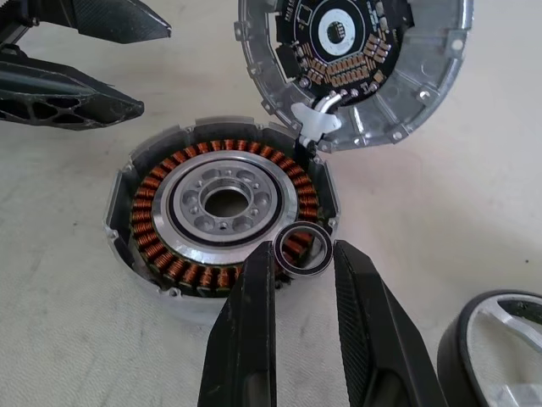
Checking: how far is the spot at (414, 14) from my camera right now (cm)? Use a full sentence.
Seen from the camera, the spot at (414, 14) lies at a depth of 10.6 cm.
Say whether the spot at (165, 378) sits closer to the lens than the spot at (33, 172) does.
yes
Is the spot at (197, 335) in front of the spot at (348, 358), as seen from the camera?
no
